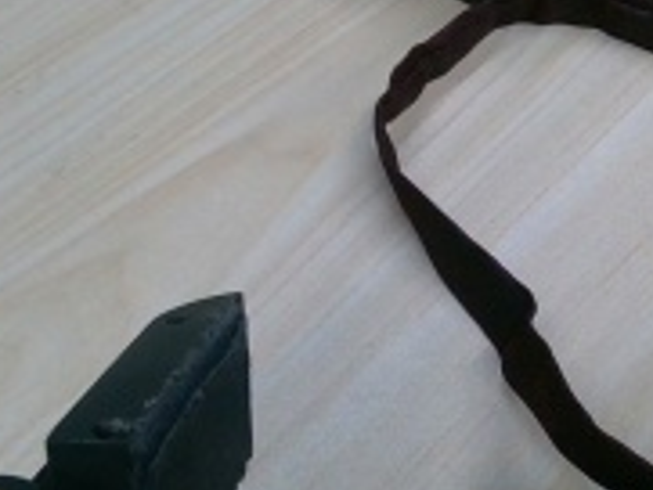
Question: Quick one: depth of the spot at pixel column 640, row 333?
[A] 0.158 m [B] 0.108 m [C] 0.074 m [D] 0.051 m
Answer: A

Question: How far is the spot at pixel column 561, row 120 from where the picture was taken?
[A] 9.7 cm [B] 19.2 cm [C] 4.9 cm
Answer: B

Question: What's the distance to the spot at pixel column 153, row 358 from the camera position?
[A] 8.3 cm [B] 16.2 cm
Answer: A

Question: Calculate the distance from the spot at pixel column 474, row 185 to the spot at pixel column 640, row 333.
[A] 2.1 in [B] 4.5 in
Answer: A

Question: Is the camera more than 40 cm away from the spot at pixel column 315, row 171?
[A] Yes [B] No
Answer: B

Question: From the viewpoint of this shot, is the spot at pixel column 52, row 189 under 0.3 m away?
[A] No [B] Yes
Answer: B

